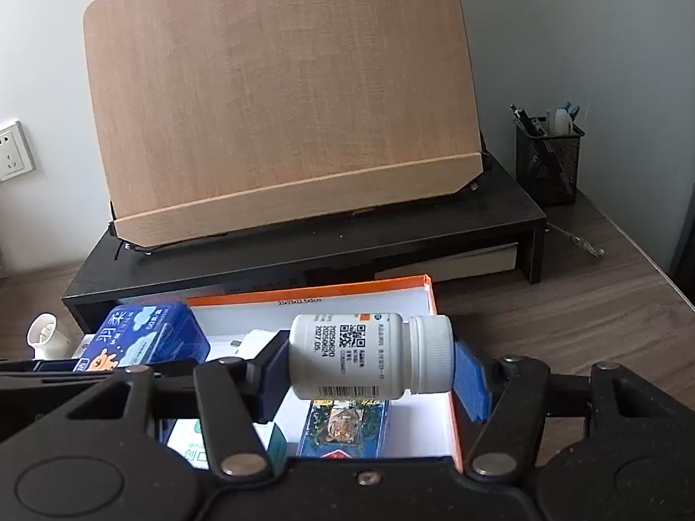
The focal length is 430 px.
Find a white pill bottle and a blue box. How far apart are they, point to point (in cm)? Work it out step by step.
White pill bottle: pixel (367, 355), depth: about 12.3 cm
Blue box: pixel (135, 334), depth: about 18.1 cm
Gap across the image: about 11.3 cm
Depth gap = 18.1 - 12.3 = 5.8 cm
Total distance = sqrt(gap across the image^2 + depth gap^2) = sqrt(11.3^2 + 5.8^2) = 12.7 cm
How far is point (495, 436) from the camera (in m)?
0.06
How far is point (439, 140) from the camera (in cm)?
39.7
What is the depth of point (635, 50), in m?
0.50
